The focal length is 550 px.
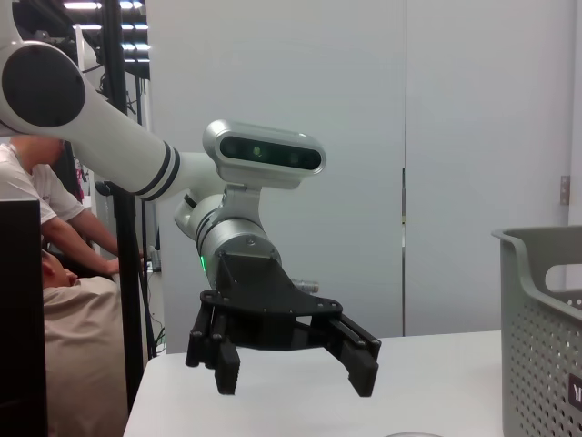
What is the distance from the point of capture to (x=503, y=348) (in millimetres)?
491

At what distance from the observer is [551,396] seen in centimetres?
41.3

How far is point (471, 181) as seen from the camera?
33.93 inches

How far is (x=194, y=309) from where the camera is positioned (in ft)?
2.874

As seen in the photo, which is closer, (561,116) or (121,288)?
(561,116)

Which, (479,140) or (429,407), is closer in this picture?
(429,407)

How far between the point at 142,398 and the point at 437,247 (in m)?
0.502

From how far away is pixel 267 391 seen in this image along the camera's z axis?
0.630 m

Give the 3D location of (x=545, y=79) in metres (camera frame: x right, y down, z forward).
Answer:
(0.370, -0.210, 0.829)

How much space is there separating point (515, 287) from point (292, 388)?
294 millimetres

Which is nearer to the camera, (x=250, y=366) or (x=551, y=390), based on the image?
(x=551, y=390)

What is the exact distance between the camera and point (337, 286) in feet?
2.915

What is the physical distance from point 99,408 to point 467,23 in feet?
3.492

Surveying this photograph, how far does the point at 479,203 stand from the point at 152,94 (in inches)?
20.87

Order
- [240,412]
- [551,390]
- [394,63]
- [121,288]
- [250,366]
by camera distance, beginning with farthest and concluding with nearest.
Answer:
[121,288], [394,63], [250,366], [240,412], [551,390]

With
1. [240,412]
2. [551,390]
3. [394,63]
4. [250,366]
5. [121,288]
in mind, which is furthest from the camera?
[121,288]

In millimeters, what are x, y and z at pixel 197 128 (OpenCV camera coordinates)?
(-151, -141, 843)

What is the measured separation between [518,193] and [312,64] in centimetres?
37.5

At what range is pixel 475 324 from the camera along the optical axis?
90.8 cm

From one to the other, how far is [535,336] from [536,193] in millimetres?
481

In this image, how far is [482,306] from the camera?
0.901 m

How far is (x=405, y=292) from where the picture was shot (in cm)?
89.9

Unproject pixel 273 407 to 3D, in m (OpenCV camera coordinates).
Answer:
(-0.025, 0.199, 0.591)
